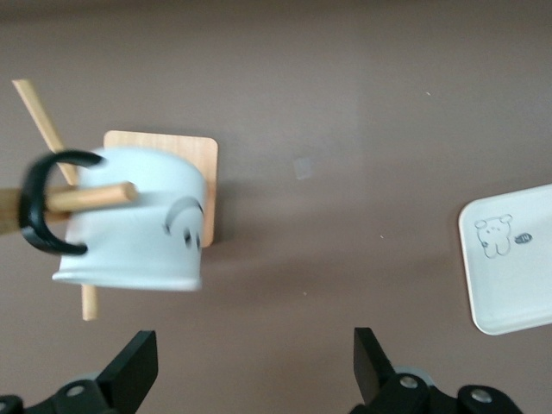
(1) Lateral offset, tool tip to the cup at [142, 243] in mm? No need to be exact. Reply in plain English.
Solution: About 69 millimetres left.
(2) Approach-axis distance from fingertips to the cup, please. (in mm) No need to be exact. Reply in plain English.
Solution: 34 millimetres more.
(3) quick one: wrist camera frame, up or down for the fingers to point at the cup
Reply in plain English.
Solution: Move up in the image.
